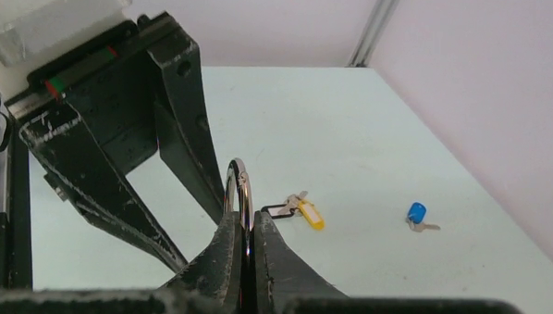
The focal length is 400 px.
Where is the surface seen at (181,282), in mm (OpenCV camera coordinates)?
(-20, 26, 80)

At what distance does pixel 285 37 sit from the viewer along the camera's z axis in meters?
0.87

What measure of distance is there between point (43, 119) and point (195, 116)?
0.223ft

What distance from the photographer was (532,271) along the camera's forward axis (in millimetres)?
598

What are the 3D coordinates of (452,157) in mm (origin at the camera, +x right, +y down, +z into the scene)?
(326, 1, 761)

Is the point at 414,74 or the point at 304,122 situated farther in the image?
the point at 414,74

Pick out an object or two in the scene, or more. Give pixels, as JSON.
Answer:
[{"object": "keyring", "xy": [239, 181]}]

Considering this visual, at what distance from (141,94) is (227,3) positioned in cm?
62.8

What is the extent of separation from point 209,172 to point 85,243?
296 mm

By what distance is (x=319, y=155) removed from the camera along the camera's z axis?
653mm

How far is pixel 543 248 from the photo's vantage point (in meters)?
0.64

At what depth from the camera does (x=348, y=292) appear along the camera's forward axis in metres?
0.48

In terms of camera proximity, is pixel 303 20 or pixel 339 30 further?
pixel 339 30

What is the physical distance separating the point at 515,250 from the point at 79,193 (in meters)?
0.65

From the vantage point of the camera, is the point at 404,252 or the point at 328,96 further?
the point at 328,96

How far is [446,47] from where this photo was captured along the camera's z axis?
775 mm

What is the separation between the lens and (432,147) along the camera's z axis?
76.6 centimetres

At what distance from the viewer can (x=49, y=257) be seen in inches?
15.83
